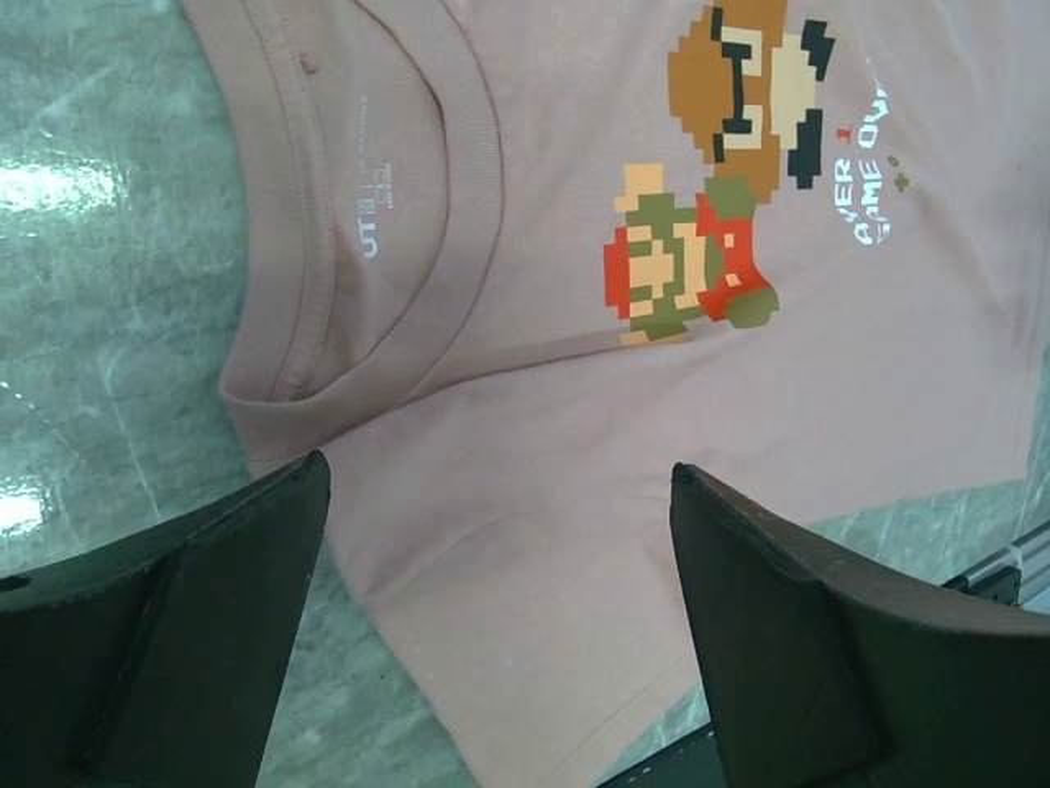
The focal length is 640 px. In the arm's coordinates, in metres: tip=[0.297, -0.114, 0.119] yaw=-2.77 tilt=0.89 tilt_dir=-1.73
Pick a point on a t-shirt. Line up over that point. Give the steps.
T-shirt: at (581, 247)
Going straight down, the gripper lands at: (359, 409)
Gap right in the picture ≈ 0.099 m
Gap up in the picture ≈ 0.063 m
Picture right, in the arm's axes = (cos(yaw), sin(yaw)) = (cos(-2.77), sin(-2.77)) = (-0.932, -0.363)
Picture up, in the arm's axes = (-sin(yaw), cos(yaw)) = (0.363, -0.932)
Move = gap right · picture right + gap up · picture up = 0.099 · (-0.932, -0.363) + 0.063 · (0.363, -0.932) = (-0.069, -0.095) m
Goal = tip + move = (0.297, -0.114) + (-0.069, -0.095) = (0.228, -0.209) m
Length of the move = √((-0.069)² + (-0.095)²) = 0.117 m
Lined up before moving (within 0.02 m)? 0.117 ≥ 0.02, so no
